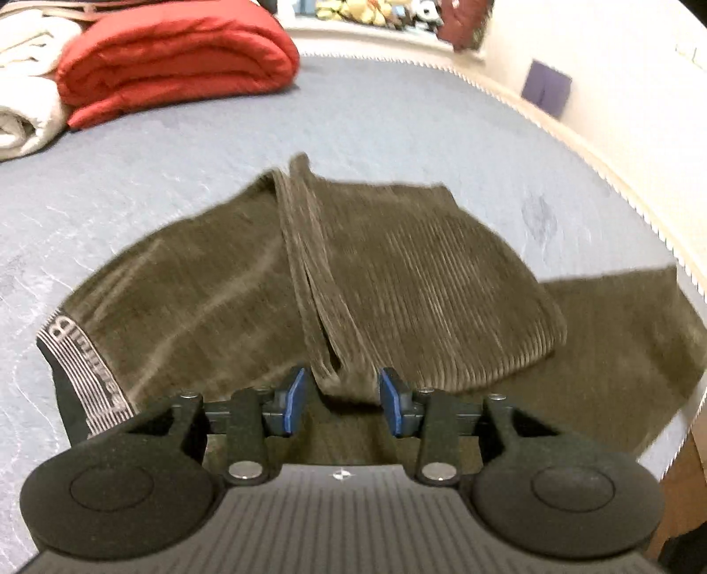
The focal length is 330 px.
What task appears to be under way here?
Folding a piece of clothing
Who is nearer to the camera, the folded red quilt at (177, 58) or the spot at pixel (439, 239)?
The spot at pixel (439, 239)
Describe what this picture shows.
A two-fingered gripper with blue-tipped fingers is over a brown ribbed garment spread on a light grey-blue surface, with rolled bedding and soft toys behind it.
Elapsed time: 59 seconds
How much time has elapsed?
59 seconds have elapsed.
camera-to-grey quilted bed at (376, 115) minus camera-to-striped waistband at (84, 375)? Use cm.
45 cm
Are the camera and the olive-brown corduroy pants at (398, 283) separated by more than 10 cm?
Yes
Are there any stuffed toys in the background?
Yes, at the top.
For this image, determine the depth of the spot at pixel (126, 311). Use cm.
24 cm
